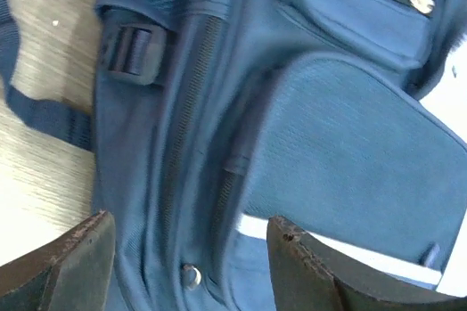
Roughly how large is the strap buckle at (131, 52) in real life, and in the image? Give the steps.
Real size: about 3.2 cm
Edges: (125, 80), (139, 23)
Apparent size = sqrt((139 - 125)^2 + (80 - 23)^2) = 59 px
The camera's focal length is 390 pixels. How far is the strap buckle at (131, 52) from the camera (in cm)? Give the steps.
Distance = focal length * real size / apparent size = 390 * 3.2 / 59 = 21.2 cm
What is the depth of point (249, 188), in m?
0.19
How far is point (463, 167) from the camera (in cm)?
29.1
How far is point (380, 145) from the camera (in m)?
0.23
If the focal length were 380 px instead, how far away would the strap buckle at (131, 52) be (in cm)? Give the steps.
Distance = focal length * real size / apparent size = 380 * 3.2 / 59 = 20.6 cm
